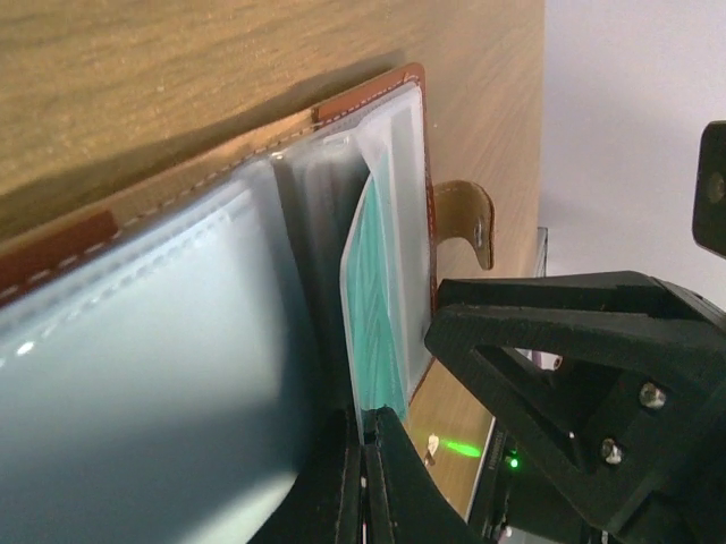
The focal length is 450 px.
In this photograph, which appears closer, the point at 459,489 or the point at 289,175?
the point at 289,175

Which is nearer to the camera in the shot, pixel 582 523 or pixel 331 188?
pixel 331 188

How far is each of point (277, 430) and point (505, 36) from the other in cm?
24.0

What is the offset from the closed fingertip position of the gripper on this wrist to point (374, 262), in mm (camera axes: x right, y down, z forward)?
(2, -37, 1)

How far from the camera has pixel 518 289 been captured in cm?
16.0

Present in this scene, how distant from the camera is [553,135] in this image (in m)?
0.451

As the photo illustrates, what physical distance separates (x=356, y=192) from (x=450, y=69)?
3.88 inches

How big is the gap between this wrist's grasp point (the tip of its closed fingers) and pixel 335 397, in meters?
0.011

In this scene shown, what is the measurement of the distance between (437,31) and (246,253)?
118mm

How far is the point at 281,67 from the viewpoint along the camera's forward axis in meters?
0.079

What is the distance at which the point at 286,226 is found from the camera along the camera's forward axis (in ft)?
0.260

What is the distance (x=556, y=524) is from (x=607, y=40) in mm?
395

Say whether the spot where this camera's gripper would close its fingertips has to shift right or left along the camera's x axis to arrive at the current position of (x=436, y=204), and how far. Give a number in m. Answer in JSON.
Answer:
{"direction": "right", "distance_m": 0.023}

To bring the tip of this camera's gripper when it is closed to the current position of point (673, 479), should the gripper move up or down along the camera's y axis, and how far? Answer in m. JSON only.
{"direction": "down", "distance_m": 0.023}

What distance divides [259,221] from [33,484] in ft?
0.143

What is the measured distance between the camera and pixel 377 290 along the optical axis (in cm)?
9.8

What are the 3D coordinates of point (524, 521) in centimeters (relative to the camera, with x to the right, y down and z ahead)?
(11.5, 17.3, 31.1)

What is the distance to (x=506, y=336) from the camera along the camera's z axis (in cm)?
13.4

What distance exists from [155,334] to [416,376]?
3.74 inches

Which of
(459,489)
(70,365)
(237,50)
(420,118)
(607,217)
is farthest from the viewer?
(607,217)

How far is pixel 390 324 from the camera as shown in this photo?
10.8 centimetres

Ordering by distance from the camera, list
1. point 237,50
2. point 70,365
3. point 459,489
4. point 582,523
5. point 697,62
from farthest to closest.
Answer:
point 697,62
point 582,523
point 459,489
point 237,50
point 70,365

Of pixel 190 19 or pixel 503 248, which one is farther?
pixel 503 248

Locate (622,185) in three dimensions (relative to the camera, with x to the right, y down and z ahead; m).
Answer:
(0.269, -0.094, 0.455)

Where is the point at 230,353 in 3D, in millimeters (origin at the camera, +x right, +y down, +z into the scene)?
(-20, 12, 69)

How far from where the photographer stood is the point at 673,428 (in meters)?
0.118

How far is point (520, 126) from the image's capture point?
0.307 m
